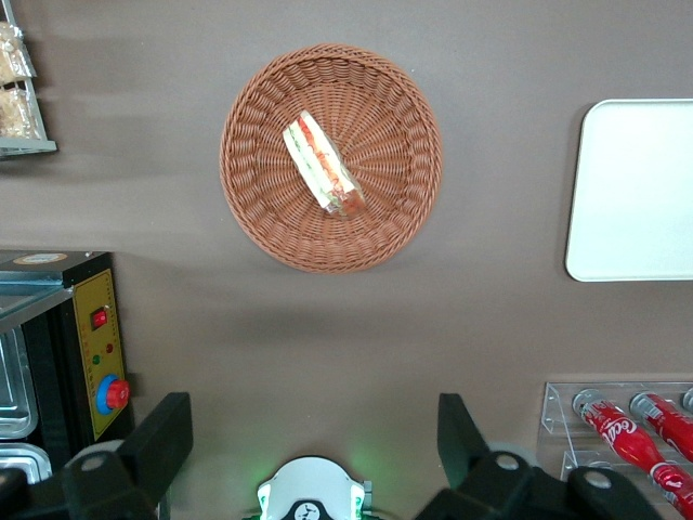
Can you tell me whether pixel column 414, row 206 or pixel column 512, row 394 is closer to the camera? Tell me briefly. Pixel column 414, row 206.
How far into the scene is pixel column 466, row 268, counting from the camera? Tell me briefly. I'd estimate 65.1 cm.
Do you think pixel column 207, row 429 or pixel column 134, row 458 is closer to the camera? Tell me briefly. Pixel column 134, row 458 sits closer.
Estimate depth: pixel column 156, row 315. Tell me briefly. Pixel column 156, row 315 sits about 66.4 cm away.
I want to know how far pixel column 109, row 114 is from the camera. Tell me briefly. Its depth is about 58.5 cm.
